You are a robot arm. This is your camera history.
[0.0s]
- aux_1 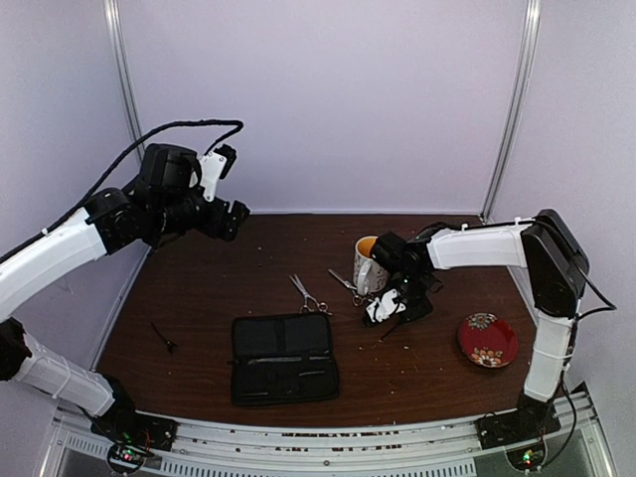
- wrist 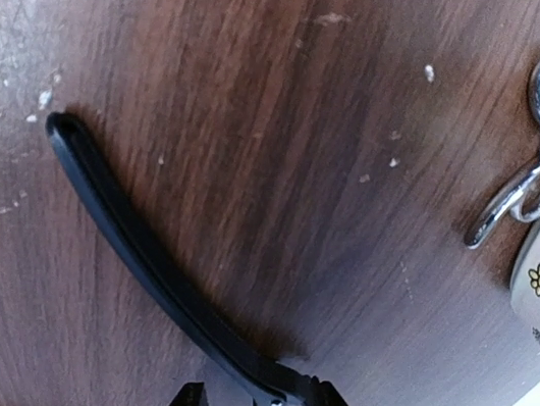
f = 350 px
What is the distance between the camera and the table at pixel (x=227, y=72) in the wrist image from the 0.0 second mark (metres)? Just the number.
0.057

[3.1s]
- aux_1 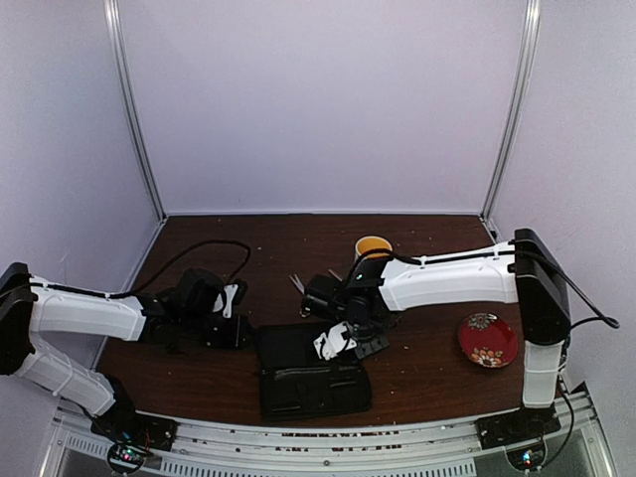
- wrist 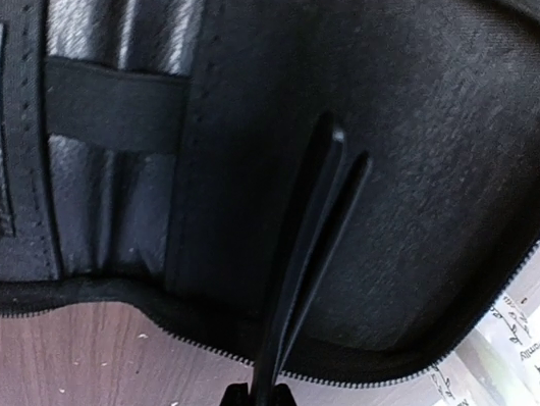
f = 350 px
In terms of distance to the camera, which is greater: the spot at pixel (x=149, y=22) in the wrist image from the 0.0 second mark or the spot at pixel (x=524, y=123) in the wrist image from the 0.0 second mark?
spot at pixel (x=524, y=123) in the wrist image from the 0.0 second mark

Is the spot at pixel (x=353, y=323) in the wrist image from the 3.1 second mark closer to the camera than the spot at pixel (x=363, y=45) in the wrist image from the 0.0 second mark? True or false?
False

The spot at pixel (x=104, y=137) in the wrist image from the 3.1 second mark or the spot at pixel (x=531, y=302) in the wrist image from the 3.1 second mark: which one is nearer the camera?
spot at pixel (x=104, y=137) in the wrist image from the 3.1 second mark

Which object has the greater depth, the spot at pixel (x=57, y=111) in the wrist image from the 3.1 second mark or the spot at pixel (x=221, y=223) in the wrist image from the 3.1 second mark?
spot at pixel (x=221, y=223) in the wrist image from the 3.1 second mark

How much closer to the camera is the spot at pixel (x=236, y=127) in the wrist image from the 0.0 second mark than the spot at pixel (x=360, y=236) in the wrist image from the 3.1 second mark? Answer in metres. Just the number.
0.020

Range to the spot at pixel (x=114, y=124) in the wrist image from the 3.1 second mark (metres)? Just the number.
0.067

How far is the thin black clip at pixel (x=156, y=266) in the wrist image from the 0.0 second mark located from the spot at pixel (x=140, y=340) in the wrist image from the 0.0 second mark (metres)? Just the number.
0.033

